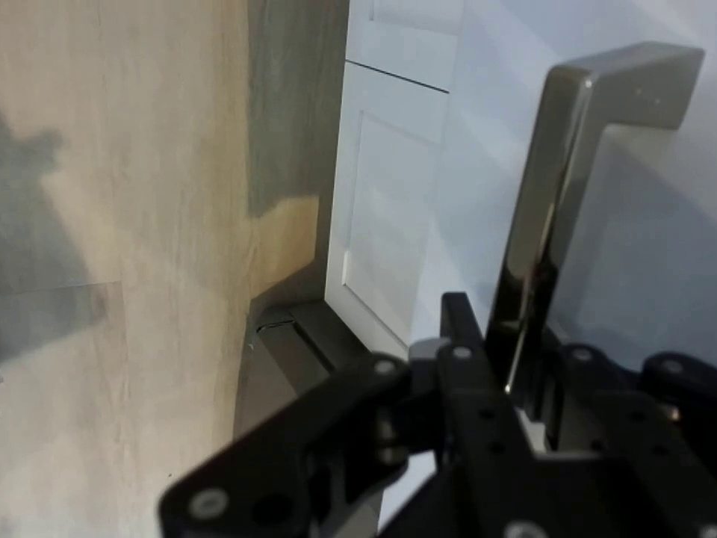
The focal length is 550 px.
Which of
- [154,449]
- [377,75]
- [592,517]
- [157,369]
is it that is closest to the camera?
[592,517]

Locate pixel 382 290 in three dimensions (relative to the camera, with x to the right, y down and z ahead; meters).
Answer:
(0.034, 0.030, 0.762)

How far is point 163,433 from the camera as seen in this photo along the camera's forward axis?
103.1 cm

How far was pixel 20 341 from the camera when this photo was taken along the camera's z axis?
835 mm

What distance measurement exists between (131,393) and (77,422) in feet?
0.302

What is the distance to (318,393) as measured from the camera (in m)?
0.111

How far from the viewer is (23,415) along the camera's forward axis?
34.93 inches

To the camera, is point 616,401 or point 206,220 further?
point 206,220

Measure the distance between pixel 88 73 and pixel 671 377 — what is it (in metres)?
0.788

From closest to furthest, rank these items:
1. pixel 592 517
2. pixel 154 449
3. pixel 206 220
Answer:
1. pixel 592 517
2. pixel 206 220
3. pixel 154 449

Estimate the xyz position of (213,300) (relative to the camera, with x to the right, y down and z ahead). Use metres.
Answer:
(-0.248, 0.053, 0.956)

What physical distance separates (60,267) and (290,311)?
36.5cm

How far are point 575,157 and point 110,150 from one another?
0.784m

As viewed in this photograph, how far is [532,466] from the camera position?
83 millimetres

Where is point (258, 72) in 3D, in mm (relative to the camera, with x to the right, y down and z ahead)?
(-147, -293, 823)

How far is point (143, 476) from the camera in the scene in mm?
1050

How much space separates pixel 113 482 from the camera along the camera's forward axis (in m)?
1.026

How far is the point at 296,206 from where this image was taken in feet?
3.127

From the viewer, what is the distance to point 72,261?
2.687 ft

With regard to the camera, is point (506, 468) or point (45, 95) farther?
point (45, 95)

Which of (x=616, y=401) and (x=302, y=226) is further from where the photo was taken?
(x=302, y=226)

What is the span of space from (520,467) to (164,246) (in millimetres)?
860

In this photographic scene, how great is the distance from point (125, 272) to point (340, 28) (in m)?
0.503
